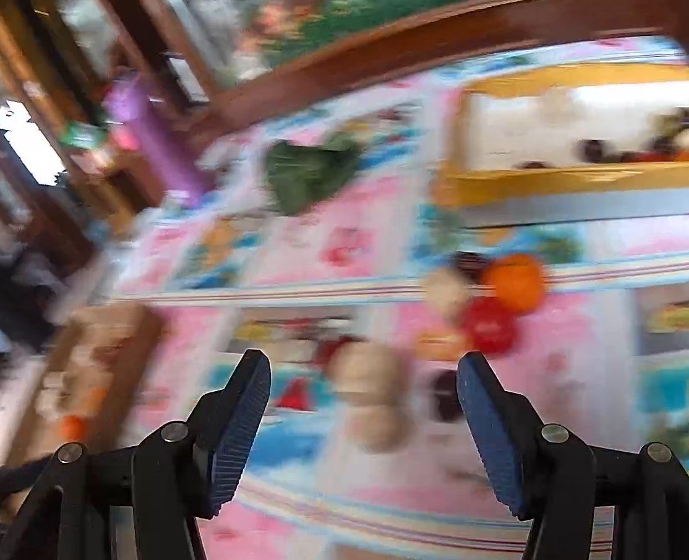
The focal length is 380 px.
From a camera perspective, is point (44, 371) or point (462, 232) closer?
point (462, 232)

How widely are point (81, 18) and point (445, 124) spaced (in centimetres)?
262.9

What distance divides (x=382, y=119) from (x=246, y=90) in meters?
1.067

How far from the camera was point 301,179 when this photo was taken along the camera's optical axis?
14.52 inches

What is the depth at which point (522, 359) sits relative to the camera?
0.181m

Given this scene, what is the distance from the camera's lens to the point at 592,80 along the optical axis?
27.3cm

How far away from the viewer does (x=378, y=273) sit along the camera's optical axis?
270 mm

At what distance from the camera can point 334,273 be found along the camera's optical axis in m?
0.292

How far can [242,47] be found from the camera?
1.211 metres

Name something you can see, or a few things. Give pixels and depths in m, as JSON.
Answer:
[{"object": "tomato", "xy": [491, 325], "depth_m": 0.178}]

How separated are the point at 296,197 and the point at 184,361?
191 mm

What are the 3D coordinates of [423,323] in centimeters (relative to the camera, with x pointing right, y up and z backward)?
(4.8, -2.7, -22.5)

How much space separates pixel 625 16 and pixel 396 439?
1258 mm

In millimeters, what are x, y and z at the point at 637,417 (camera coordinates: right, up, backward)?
(135, -67, -130)

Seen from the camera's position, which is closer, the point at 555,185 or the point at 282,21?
the point at 555,185

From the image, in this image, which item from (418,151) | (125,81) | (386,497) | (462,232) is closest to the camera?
(386,497)

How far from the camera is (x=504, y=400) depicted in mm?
79

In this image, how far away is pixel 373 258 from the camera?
0.283 m
